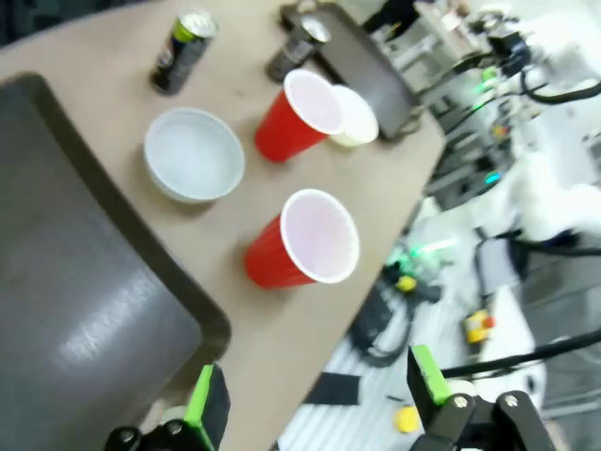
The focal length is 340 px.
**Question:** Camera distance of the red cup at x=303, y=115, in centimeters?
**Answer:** 39 centimeters.

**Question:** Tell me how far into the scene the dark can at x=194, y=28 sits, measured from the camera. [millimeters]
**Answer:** 313 millimeters.

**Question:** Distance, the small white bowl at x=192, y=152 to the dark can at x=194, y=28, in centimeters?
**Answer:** 15 centimeters.

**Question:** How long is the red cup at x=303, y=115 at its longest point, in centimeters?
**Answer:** 12 centimeters.

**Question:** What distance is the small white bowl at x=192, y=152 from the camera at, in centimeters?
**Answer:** 38 centimeters.

